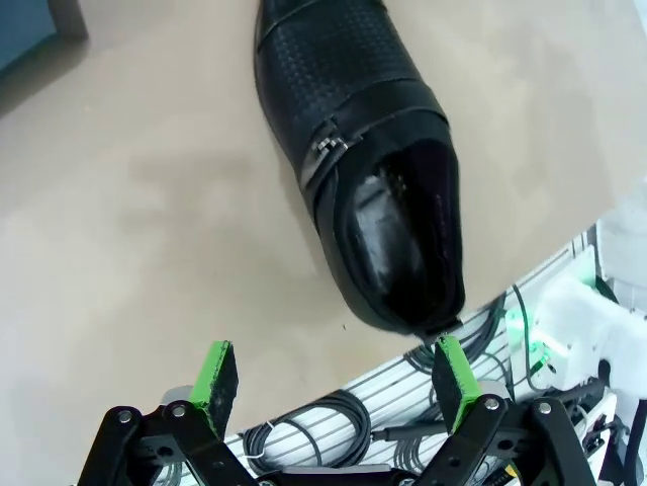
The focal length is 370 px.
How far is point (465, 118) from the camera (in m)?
0.270
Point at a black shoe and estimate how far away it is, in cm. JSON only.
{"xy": [358, 124], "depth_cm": 16.7}
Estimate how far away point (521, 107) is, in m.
0.281
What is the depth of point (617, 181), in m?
0.338
